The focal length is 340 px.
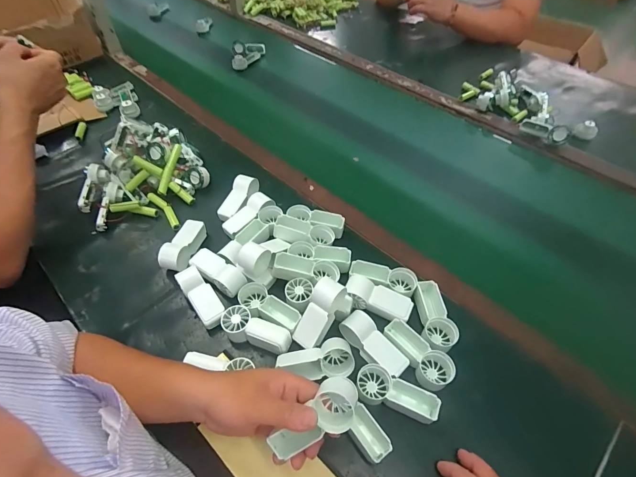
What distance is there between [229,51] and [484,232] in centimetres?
87.3

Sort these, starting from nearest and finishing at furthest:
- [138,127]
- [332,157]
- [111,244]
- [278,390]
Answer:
[278,390] < [111,244] < [138,127] < [332,157]

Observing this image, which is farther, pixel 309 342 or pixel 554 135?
pixel 554 135

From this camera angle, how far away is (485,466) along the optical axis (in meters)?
0.338

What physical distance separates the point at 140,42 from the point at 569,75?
4.081ft

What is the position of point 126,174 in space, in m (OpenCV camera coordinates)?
(-0.358, -0.117, 0.628)

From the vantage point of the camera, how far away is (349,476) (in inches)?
14.08

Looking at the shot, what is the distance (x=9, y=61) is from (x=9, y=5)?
72.7 centimetres

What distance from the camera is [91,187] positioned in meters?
0.598

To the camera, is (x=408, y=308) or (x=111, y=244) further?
(x=111, y=244)

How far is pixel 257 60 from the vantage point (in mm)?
999

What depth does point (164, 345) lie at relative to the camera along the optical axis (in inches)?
17.77

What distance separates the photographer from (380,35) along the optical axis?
1.168 m

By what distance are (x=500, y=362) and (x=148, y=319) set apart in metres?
0.478

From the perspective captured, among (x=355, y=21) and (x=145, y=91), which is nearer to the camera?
(x=145, y=91)

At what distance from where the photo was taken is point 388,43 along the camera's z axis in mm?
1138

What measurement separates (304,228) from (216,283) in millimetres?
155

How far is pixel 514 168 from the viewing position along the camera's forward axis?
2.460 feet

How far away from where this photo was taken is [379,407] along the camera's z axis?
1.330ft

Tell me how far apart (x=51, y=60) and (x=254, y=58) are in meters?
0.551

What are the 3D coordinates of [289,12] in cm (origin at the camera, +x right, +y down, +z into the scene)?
(-9.4, -73.8, 114.4)

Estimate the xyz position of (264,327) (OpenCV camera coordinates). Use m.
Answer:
(-0.070, 0.116, 0.435)

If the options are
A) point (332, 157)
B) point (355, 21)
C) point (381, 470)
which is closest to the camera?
point (381, 470)
